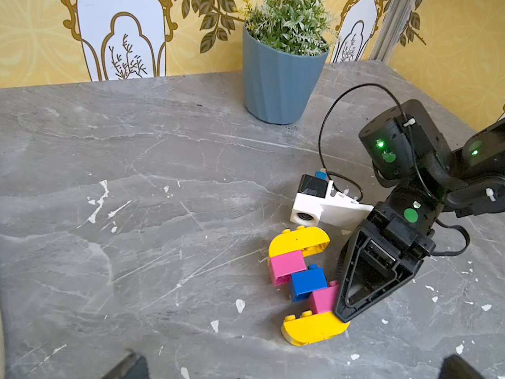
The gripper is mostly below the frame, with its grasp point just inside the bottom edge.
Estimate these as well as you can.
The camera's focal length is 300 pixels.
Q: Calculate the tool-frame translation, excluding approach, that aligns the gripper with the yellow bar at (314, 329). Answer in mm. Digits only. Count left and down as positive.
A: (-22, 126)
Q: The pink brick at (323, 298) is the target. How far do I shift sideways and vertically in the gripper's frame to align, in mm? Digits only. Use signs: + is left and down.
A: (-32, 111)
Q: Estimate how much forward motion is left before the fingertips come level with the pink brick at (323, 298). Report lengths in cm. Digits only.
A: 14.6
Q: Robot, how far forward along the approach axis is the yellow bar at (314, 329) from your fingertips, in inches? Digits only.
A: 5.0
